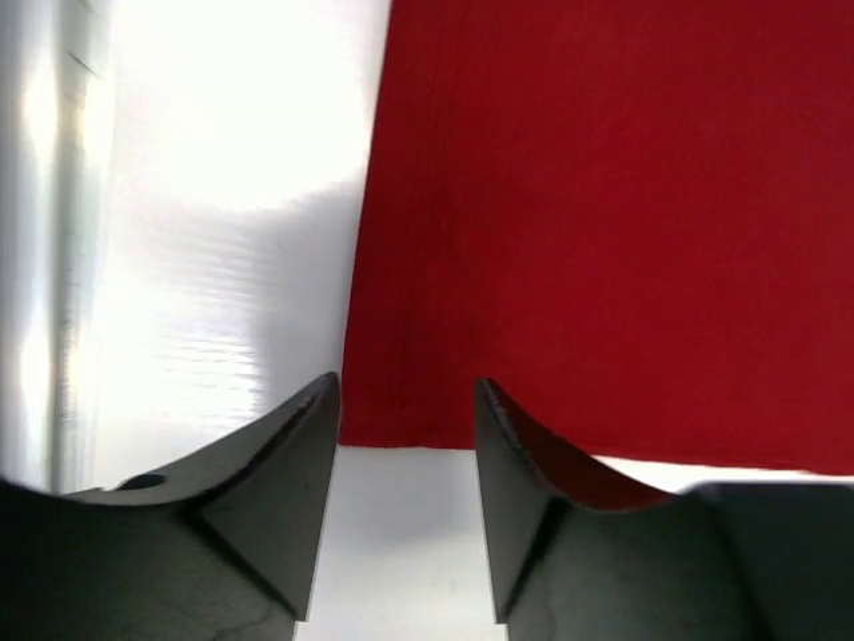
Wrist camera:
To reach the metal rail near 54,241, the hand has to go left.
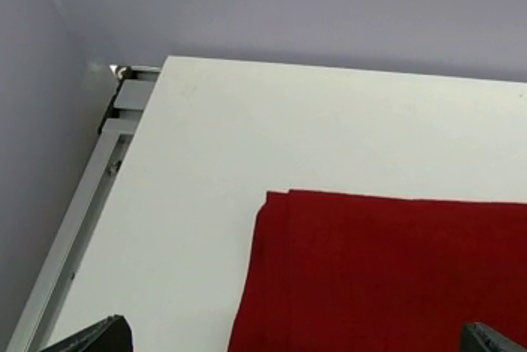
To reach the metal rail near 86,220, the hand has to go left.
